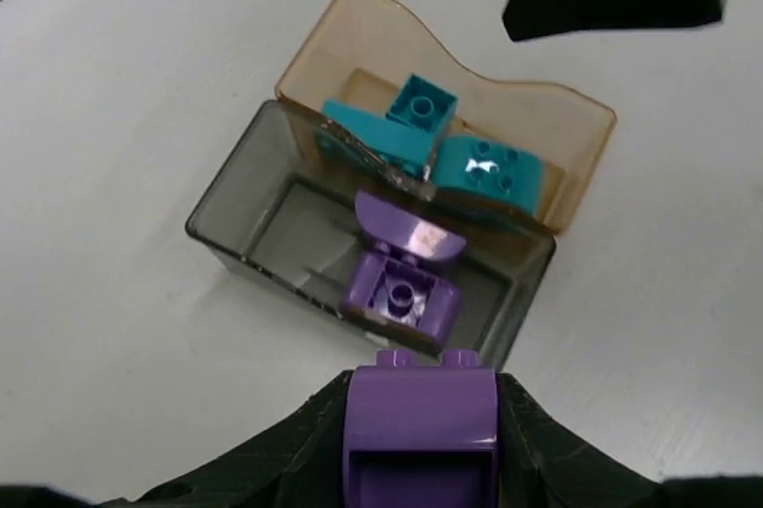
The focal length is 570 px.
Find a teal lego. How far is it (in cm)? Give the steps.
Location: (503, 172)
Opposite edges: (437, 156), (540, 186)
Apparent size = sqrt((540 - 437)^2 + (186 - 156)^2) = 107 px
Real size ≈ 5.8 cm
Depth = focal length * real size / apparent size = 570 * 5.8 / 107 = 30.9 cm
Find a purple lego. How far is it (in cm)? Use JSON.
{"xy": [422, 423], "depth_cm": 12.1}
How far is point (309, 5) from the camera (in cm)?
35.8
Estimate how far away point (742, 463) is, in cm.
33.2
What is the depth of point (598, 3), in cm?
19.4
